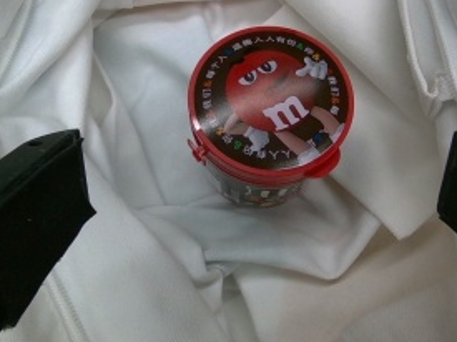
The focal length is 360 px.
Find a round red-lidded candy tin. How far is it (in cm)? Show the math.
Position in the image: (270, 88)
Opposite edges: (191, 116), (351, 116)
Apparent size = 351 - 191 = 160 px
Physical size ≈ 6.1 cm
Depth = focal length * physical size / apparent size = 360 * 6.1 / 160 = 13.7 cm
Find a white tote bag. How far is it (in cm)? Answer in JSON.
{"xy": [82, 25], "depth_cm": 19.0}
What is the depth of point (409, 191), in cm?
18.1
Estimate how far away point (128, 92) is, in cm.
23.2
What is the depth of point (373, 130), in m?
0.203
